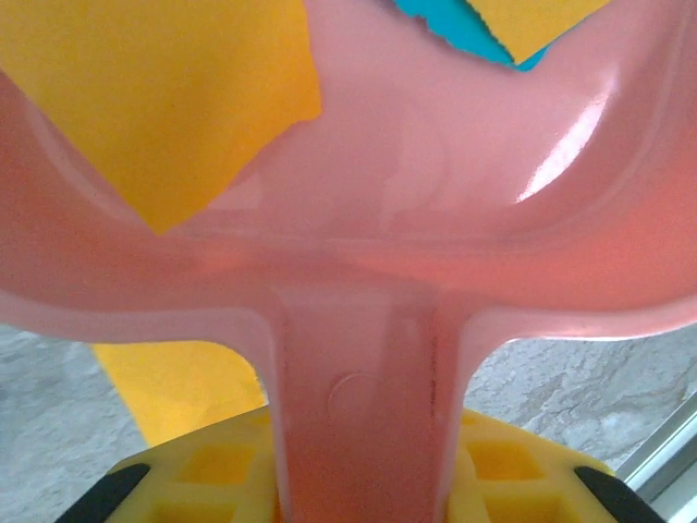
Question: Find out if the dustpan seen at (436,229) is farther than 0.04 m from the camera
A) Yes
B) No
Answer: A

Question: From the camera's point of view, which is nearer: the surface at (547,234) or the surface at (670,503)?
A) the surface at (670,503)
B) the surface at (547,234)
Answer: B

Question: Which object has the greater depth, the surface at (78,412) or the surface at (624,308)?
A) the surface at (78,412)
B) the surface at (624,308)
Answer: A

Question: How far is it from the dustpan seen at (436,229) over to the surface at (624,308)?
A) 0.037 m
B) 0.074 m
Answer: A

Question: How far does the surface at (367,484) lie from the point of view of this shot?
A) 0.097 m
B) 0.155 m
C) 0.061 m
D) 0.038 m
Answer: C

